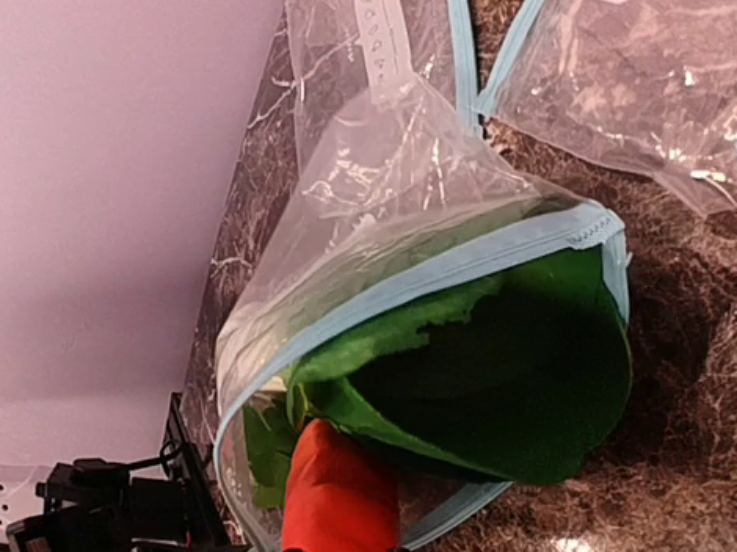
Roughly how much farther back than point (x=653, y=185) is point (x=235, y=25) in millimetres? No need to be exact.

470 mm

Find the depth of point (x=596, y=483). Answer in millimetres. No need to be exact.

142 mm

please estimate depth for point (x=386, y=347)
Answer in millimetres. No need to be exact.

120 mm

how much farther is point (x=220, y=265) compared to the leafy vegetable at (x=486, y=377)
Answer in millimetres. No need to be exact.

432 mm

